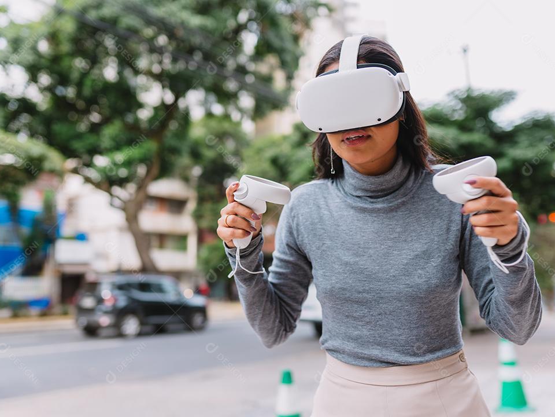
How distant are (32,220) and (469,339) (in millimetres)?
15471

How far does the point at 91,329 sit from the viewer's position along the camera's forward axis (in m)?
10.7

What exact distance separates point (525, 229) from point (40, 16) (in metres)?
12.1

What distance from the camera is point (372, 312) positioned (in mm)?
1039

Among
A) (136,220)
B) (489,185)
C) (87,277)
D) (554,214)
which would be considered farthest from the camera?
(87,277)

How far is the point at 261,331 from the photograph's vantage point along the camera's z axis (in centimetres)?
122

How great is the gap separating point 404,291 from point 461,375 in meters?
0.22

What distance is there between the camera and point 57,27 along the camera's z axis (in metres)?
10.5

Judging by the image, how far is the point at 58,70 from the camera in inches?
436

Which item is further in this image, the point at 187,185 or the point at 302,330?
the point at 187,185

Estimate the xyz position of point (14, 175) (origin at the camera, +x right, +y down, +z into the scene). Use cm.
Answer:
(-612, -76, 1151)

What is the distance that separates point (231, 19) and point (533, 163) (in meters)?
6.99

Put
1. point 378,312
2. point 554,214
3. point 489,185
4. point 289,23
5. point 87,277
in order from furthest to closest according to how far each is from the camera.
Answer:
point 87,277 → point 289,23 → point 554,214 → point 378,312 → point 489,185

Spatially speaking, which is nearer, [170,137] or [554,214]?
[554,214]

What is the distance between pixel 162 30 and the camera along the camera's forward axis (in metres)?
10.2

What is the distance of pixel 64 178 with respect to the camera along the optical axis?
458 inches

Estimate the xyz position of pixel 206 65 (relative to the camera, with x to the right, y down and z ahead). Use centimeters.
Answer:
(-127, -256, 890)

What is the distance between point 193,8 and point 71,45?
280 centimetres

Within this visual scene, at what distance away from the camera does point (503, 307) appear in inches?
36.6

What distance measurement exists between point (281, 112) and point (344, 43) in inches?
473

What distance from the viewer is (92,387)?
19.1 feet

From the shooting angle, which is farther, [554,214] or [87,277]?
[87,277]

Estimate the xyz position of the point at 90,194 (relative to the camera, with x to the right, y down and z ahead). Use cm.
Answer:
(-970, -73, 2569)
